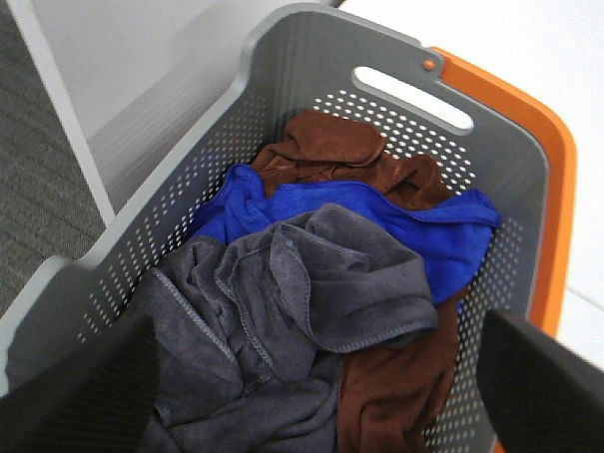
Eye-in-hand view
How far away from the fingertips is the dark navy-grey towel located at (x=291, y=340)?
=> around 26.3 cm
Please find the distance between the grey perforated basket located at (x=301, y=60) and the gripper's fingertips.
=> around 37.2 cm
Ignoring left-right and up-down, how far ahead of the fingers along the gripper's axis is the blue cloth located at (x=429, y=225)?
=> around 31.3 cm
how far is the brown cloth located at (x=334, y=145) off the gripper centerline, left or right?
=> right by 2.2 cm
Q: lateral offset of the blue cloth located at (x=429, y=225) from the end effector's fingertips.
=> right by 10.6 cm
